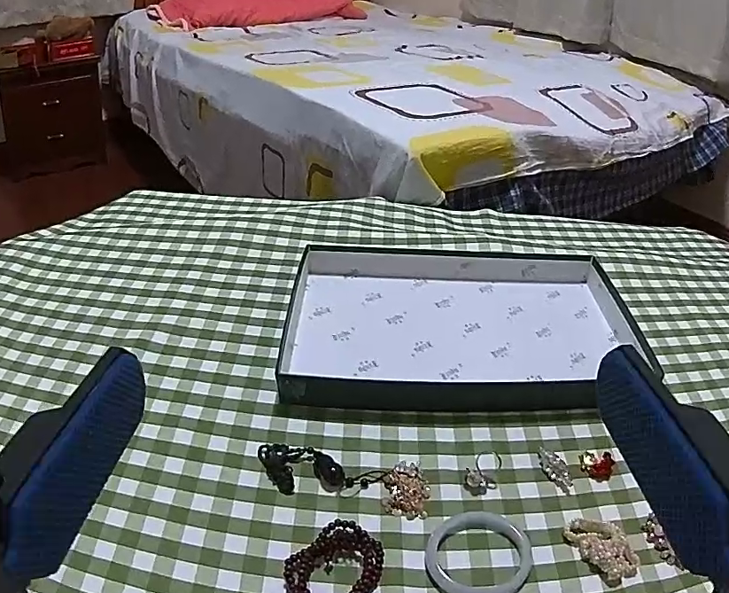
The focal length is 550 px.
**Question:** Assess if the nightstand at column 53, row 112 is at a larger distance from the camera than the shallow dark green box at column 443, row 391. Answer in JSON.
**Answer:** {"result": true}

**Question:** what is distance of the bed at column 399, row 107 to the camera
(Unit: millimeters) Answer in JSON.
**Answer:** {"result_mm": 939}

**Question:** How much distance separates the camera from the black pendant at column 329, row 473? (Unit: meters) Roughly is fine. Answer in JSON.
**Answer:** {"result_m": 0.37}

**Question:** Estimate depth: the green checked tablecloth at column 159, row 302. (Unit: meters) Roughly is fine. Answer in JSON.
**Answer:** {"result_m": 0.54}

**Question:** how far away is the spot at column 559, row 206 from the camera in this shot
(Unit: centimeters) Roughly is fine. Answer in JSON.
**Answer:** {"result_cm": 105}

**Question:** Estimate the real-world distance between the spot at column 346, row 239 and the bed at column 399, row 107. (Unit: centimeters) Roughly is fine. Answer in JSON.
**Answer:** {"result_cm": 39}

